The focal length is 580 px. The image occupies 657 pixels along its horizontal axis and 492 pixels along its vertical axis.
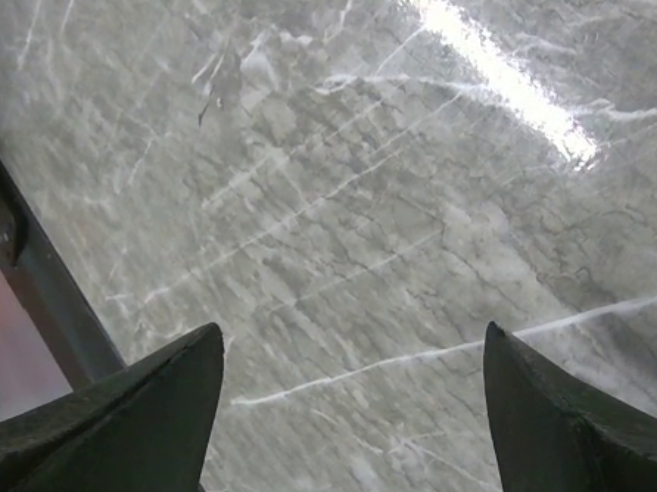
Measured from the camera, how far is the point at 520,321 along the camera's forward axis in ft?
0.62

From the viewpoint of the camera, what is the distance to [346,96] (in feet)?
0.72

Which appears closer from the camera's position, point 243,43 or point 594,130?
point 594,130

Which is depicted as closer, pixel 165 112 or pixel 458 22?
pixel 458 22

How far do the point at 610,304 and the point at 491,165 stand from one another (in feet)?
0.18

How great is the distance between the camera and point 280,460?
12.77 inches

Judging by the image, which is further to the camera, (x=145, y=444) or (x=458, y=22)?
(x=458, y=22)

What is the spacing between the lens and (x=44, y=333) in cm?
55.7

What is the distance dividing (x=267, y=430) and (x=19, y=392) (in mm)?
502

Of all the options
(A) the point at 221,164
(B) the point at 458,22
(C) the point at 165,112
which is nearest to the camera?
(B) the point at 458,22

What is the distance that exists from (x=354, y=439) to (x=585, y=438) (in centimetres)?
20.7

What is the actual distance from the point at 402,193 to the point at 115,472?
0.15m

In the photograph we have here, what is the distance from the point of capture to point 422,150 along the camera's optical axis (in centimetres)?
20.1

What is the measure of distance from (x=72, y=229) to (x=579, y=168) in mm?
392

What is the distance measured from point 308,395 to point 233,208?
0.10 m

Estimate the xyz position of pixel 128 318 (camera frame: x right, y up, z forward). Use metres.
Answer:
(-0.142, -0.052, 0.422)

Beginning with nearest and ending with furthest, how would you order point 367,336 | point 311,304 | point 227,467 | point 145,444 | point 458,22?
point 145,444 < point 458,22 < point 367,336 < point 311,304 < point 227,467

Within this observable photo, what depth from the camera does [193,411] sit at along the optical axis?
0.413 ft

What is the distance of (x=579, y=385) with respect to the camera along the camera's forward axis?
0.10 meters

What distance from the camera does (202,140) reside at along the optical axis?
0.29 m

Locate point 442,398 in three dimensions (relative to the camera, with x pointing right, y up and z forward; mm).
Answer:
(45, -60, 224)

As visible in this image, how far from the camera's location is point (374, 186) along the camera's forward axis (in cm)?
22.1

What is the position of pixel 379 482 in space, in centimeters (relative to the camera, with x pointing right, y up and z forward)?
(2.4, -11.1, 26.6)
